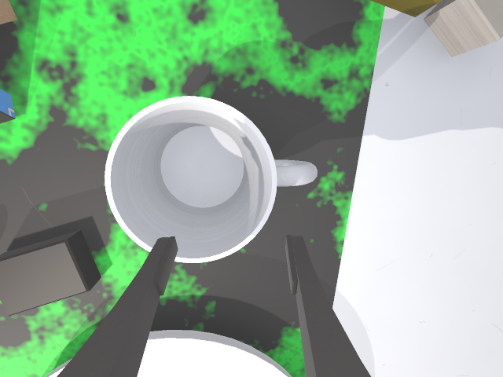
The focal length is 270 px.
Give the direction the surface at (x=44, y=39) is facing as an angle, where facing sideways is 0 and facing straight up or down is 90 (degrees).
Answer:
90 deg
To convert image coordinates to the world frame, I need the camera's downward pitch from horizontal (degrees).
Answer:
78 deg
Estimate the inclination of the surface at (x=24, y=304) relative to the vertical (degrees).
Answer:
90 deg
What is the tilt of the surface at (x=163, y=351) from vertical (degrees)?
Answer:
90 deg
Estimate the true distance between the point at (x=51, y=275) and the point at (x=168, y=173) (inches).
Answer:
4 inches
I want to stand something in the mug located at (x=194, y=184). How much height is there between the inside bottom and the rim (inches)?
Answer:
3 inches
